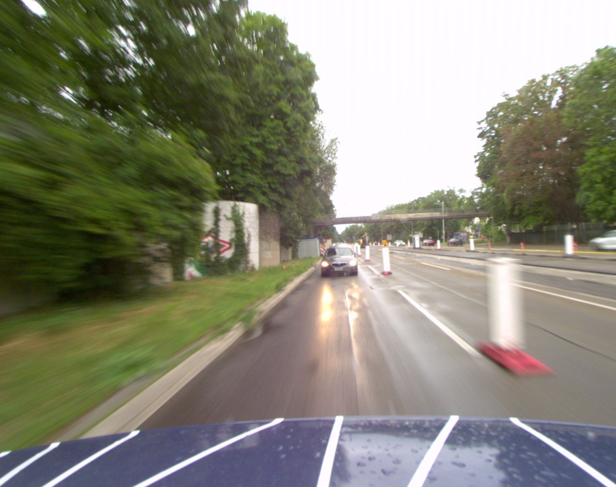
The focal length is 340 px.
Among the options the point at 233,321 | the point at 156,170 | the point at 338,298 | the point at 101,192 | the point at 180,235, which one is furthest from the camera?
the point at 338,298

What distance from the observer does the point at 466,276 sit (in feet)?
43.9

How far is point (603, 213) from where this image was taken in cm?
2874

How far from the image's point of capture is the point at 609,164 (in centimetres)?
2804

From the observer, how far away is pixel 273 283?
1316cm

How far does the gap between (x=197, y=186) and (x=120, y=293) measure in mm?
3558

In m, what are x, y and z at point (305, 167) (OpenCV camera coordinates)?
(-0.04, -5.19, 23.60)

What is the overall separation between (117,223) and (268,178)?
16.3 meters

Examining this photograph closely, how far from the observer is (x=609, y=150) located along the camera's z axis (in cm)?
2876

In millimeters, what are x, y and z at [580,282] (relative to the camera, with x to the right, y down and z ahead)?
(8917, 1266, 10235)

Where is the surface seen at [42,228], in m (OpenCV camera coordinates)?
(-5.25, -0.30, 7.40)

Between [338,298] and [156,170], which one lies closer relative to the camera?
[156,170]

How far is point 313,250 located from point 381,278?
71.8 feet

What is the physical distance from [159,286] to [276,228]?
15.8 metres

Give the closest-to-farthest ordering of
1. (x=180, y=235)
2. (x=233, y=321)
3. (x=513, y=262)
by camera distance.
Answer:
(x=233, y=321) < (x=180, y=235) < (x=513, y=262)

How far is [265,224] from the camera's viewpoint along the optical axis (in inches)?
983

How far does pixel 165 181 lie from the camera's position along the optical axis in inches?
321

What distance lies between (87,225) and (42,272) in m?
1.25

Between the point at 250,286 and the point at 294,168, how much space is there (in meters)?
12.5

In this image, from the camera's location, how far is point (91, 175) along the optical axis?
7.97 m

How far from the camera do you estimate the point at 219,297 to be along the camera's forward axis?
10.4 meters

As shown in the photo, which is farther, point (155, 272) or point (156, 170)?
point (155, 272)

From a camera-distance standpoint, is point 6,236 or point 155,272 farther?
point 155,272
